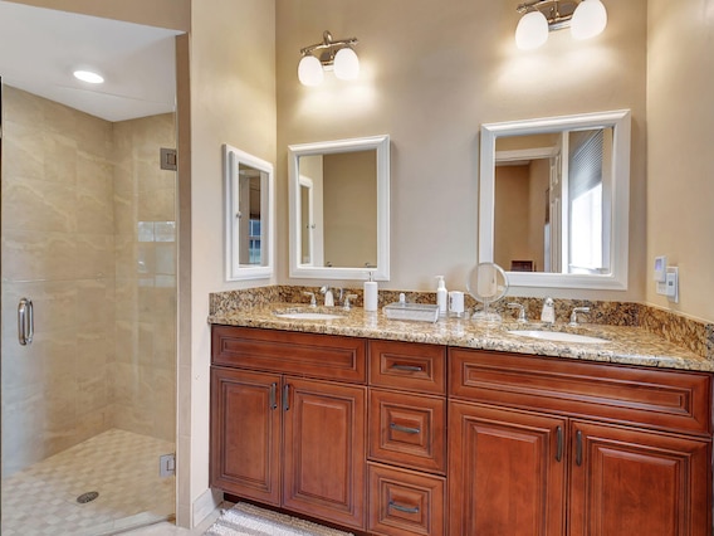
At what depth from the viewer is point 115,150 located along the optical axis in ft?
7.46

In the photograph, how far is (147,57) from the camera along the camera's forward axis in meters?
1.71

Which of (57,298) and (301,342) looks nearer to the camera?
(301,342)

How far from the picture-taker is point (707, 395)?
105 centimetres

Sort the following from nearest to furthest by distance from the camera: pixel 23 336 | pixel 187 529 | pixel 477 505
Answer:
pixel 477 505 < pixel 187 529 < pixel 23 336

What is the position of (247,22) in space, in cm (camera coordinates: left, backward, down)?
(60, -194, -135)

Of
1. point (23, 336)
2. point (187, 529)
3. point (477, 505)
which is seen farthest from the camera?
point (23, 336)

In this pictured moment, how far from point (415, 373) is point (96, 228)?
221cm

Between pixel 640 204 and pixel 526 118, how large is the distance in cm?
65

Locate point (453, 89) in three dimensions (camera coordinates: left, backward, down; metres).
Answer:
(-0.51, -1.86, -0.94)

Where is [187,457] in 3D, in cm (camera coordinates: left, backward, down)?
(76, -159, 86)

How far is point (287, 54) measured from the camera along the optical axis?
2.19 meters

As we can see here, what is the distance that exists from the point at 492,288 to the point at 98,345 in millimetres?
2452

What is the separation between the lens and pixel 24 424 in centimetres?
202

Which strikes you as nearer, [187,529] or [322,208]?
[187,529]

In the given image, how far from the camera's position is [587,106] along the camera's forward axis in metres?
1.66

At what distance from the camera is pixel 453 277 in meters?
1.87

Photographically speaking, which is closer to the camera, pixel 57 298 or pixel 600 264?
pixel 600 264

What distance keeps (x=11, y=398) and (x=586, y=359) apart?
2.82 m

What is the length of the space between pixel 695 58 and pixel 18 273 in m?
3.21

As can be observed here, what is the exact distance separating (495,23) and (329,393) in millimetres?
1970

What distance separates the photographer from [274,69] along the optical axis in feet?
7.24

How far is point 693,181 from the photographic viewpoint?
3.92ft
